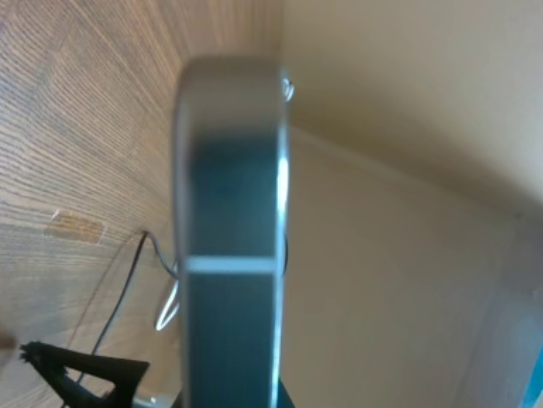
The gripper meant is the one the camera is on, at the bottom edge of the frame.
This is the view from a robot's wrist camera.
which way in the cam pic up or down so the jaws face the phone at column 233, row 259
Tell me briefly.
Up, in the camera frame.
